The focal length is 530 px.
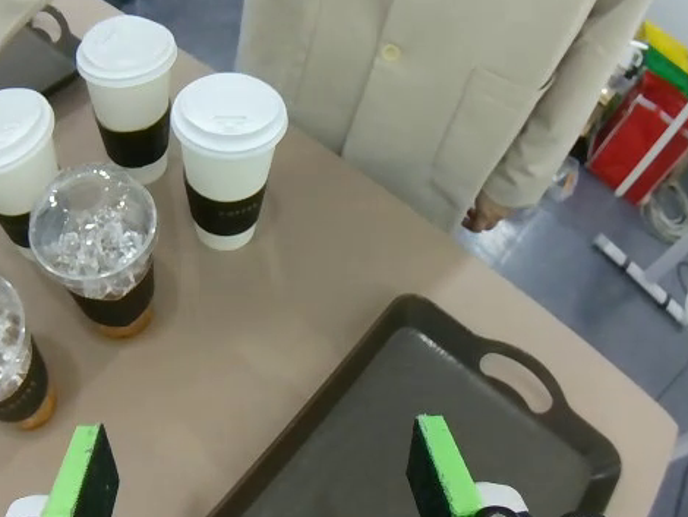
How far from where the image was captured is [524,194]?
0.57 m

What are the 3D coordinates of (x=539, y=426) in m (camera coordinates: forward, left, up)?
(0.426, -0.170, -0.143)

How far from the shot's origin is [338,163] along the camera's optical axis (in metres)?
0.57

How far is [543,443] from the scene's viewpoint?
0.42 meters

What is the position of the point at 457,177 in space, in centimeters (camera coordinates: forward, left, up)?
(53.7, -11.7, 8.3)

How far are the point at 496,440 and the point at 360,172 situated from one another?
309 mm

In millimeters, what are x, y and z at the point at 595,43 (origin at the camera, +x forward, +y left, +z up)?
(421, -228, 193)

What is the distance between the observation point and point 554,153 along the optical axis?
521mm

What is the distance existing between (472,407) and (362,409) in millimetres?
95

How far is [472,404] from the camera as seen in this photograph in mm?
442

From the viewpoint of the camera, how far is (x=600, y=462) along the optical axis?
40.4 cm

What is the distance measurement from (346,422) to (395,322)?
0.328 ft

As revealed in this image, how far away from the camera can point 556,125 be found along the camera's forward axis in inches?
19.48

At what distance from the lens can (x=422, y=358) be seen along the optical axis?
0.47 m

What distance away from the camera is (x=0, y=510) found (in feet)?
1.04

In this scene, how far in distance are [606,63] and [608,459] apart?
35.3cm
